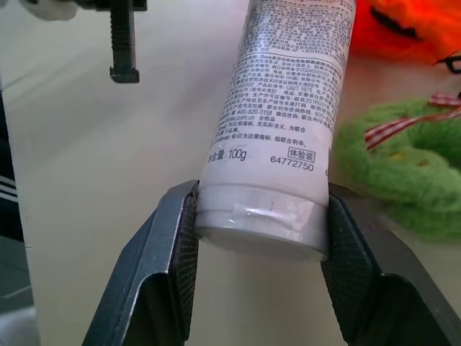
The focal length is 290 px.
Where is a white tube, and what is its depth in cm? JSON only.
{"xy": [263, 205], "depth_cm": 7.3}
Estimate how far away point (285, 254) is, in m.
0.080
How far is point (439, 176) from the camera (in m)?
0.102
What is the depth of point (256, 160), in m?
0.080
